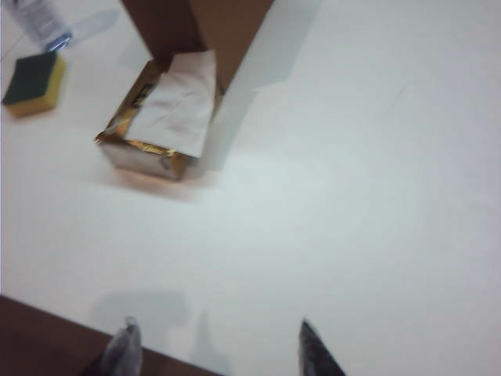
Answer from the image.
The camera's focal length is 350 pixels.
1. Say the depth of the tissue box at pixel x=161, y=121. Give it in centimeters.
I'd estimate 40.6 cm.
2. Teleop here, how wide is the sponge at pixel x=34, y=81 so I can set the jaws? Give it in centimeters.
My estimate is 7.8 cm.
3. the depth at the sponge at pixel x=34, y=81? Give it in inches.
21.4 in from the camera.
